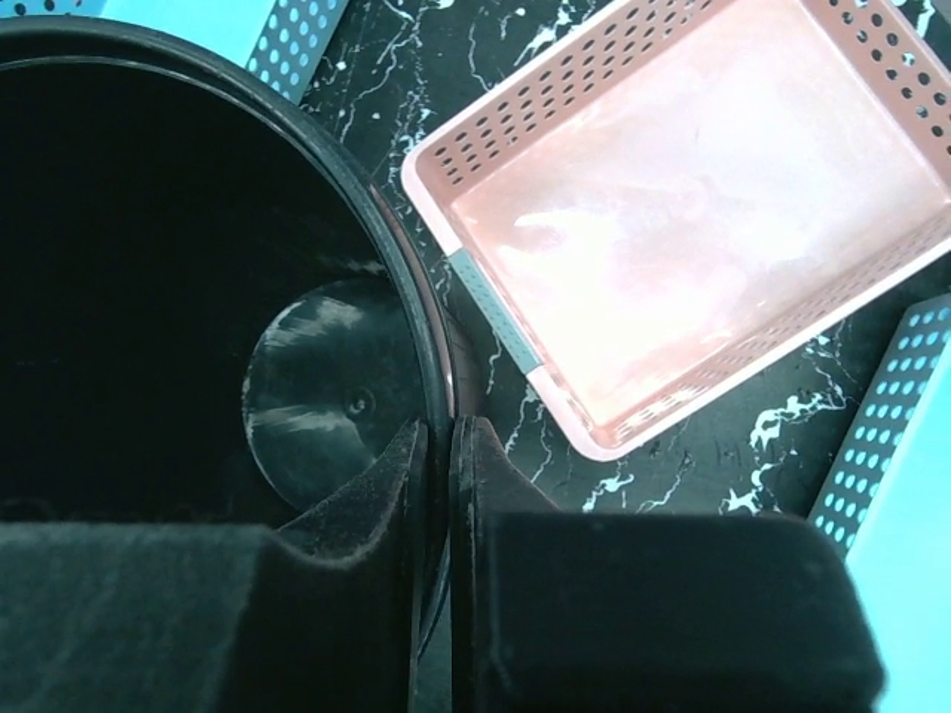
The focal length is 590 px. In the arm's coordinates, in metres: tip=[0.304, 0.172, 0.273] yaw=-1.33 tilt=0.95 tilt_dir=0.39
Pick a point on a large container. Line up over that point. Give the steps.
Large container: at (173, 219)
Spot straight below the gripper: (531, 408)
Error right in the image ≈ -0.115 m
Error up in the image ≈ 0.073 m
Image right, in the arm's axes = (cos(yaw), sin(yaw)) = (cos(-1.33), sin(-1.33)) = (0.238, -0.971)
Image up, in the arm's axes = (-sin(yaw), cos(yaw)) = (0.971, 0.238)
Move = error right × image right + error up × image up = -0.115 × (0.238, -0.971) + 0.073 × (0.971, 0.238) = (0.044, 0.129) m
Target = tip + move = (0.304, 0.172) + (0.044, 0.129) = (0.348, 0.301) m
Distance to move = √(0.044² + 0.129²) = 0.136 m
Lined up already (within 0.02 m)? 0.136 ≥ 0.02, so no
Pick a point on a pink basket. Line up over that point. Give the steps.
Pink basket: at (708, 177)
Spot straight below the gripper: (531, 408)
Error right in the image ≈ 0.118 m
Error up in the image ≈ 0.153 m
Image right, in the arm's axes = (cos(yaw), sin(yaw)) = (cos(-1.33), sin(-1.33)) = (0.238, -0.971)
Image up, in the arm's axes = (-sin(yaw), cos(yaw)) = (0.971, 0.238)
Move = error right × image right + error up × image up = 0.118 × (0.238, -0.971) + 0.153 × (0.971, 0.238) = (0.177, -0.078) m
Target = tip + move = (0.304, 0.172) + (0.177, -0.078) = (0.481, 0.094) m
Distance to move = √(0.177² + (-0.078)²) = 0.193 m
Lined up already (within 0.02 m)? 0.193 ≥ 0.02, so no
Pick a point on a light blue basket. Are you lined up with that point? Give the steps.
Light blue basket: at (275, 37)
Spot straight below the gripper: (531, 408)
Error right in the image ≈ -0.155 m
Error up in the image ≈ 0.235 m
Image right, in the arm's axes = (cos(yaw), sin(yaw)) = (cos(-1.33), sin(-1.33)) = (0.238, -0.971)
Image up, in the arm's axes = (-sin(yaw), cos(yaw)) = (0.971, 0.238)
Move = error right × image right + error up × image up = -0.155 × (0.238, -0.971) + 0.235 × (0.971, 0.238) = (0.191, 0.206) m
Target = tip + move = (0.304, 0.172) + (0.191, 0.206) = (0.495, 0.378) m
Distance to move = √(0.191² + 0.206²) = 0.281 m
Lined up (within 0.02 m)? 0.281 ≥ 0.02, so no
